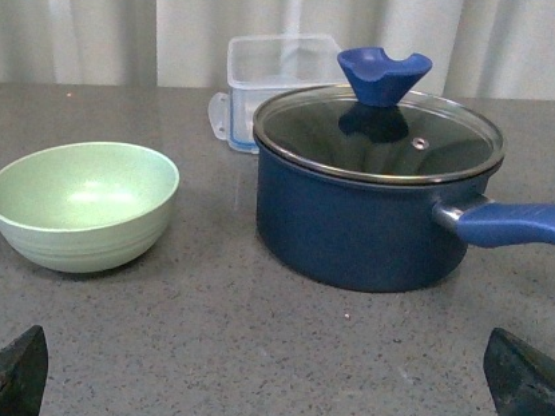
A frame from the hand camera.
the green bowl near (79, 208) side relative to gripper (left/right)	Left
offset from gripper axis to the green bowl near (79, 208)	Left by 11.4 cm, down by 13.3 cm
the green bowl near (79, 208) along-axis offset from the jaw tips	29.7 cm
